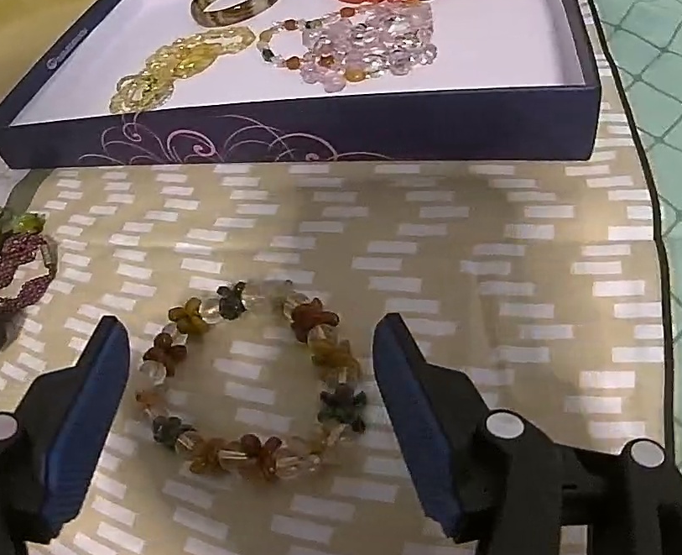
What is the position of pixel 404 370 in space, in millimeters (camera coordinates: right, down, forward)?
(13, 18, 99)

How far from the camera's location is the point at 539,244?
0.502 feet

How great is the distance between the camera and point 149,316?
0.566 ft

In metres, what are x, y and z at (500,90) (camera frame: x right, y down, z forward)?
(0.052, -0.056, 0.150)

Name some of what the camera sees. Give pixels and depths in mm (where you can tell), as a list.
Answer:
- dark blue box lid [330, 138]: 183 mm
- purple beaded bracelet [11, 281]
- amber flower-bead bracelet [254, 382]

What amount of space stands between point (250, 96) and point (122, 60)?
124mm

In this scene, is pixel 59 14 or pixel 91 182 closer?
pixel 91 182

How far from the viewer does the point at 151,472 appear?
13.9 cm

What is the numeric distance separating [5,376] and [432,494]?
0.17m

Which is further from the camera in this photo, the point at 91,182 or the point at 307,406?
the point at 91,182

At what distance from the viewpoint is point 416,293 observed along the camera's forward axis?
0.15 meters

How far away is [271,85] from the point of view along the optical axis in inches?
9.08

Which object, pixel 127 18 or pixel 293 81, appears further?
pixel 127 18

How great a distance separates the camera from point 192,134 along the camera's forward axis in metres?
0.20

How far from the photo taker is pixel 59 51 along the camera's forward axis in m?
0.27

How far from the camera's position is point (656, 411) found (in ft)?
0.38

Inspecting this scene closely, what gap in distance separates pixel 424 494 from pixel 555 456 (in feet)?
0.07

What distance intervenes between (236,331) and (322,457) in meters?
0.05
